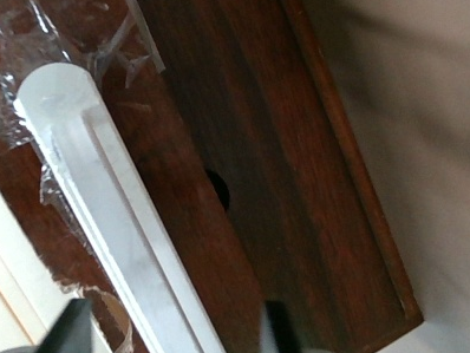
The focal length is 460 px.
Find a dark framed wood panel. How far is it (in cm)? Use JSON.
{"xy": [295, 131], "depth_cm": 32.6}
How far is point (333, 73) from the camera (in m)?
0.321
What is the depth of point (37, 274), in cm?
29.7
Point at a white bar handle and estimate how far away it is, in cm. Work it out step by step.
Position in the image: (118, 214)
Edge pixels: (103, 269), (167, 233)
Size in pixels = √((167 − 103)² + (269 − 233)²) = 73 px
Physical size ≈ 3.0 cm
Distance from the camera = focal length × physical size / size in pixels = 460 × 3.0 / 73 = 18.9 cm
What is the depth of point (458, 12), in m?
0.188
